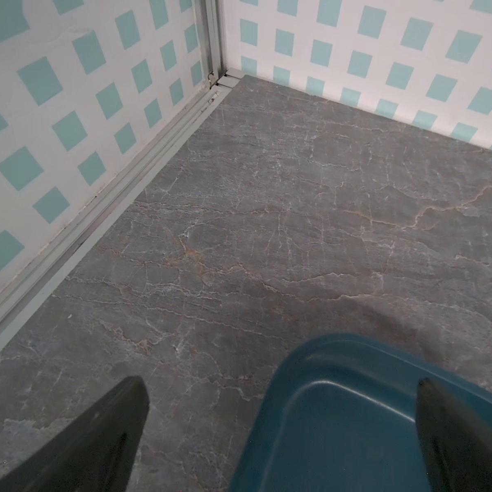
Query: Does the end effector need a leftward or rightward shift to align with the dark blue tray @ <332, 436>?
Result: right
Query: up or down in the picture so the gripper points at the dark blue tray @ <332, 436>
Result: down
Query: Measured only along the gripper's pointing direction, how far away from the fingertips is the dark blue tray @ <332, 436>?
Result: 2.0 inches
